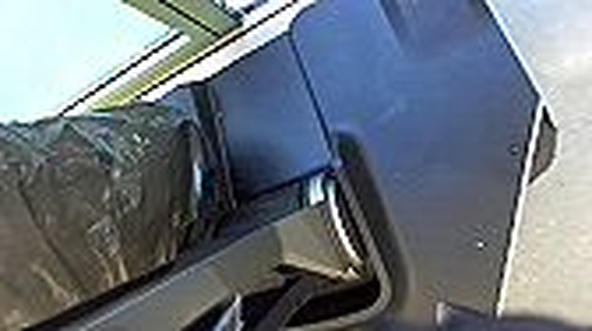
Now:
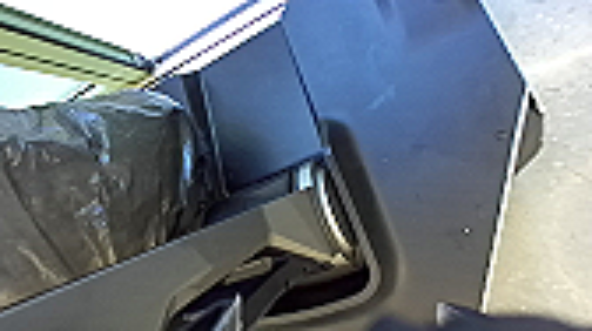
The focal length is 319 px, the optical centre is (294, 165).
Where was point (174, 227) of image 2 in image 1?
[184, 240]
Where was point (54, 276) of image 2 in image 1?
[65, 293]
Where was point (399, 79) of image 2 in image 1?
[410, 91]
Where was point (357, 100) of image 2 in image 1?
[367, 112]
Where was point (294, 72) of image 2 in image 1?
[304, 85]
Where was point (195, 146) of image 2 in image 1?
[205, 159]
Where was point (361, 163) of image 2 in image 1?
[371, 176]
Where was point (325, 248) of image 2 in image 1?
[337, 263]
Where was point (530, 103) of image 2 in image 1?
[544, 117]
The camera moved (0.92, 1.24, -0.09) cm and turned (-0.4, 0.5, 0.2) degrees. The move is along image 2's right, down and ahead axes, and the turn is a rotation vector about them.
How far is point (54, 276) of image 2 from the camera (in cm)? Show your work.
In image 1: (65, 293)
Lens distortion: small
Without the rotation = (65, 293) rotated by (0.4, -0.5, -0.2) degrees = (62, 292)
Shift in y = 292 − 276 = 16 px
Pixels from centre = 292 − 165 = 127 px
Depth = (focal length × move down − pixels from centre × move ahead) / shift = (319 × 1.24 − 127 × (-0.09)) / 16 = (395.56 − (-11.43)) / 16 = 406.99 / 16 = 25.4 cm
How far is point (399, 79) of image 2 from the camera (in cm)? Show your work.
In image 1: (410, 91)
Lens distortion: small
Without the rotation = (410, 91) rotated by (0.4, -0.5, -0.2) degrees = (407, 88)
Shift in y = 88 − 79 = 9 px, too small to triangulate
Depth ≈ 39.8 cm
